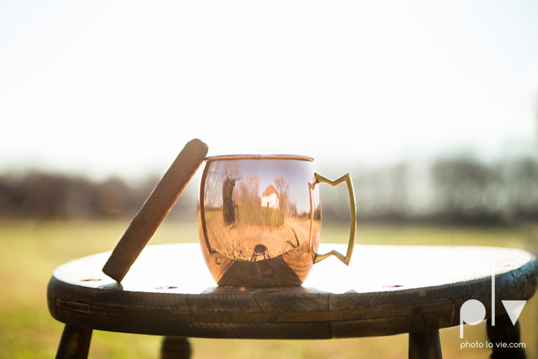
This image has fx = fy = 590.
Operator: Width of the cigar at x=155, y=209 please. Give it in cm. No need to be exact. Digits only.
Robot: 2
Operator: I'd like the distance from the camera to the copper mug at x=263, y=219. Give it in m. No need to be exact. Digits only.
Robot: 0.43
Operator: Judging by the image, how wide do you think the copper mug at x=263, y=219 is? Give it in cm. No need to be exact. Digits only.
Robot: 12
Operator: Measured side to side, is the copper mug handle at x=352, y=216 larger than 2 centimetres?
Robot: Yes
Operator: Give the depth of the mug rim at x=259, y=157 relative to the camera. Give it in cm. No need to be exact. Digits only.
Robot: 44
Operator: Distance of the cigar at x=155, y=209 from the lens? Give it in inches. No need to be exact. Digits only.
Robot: 18
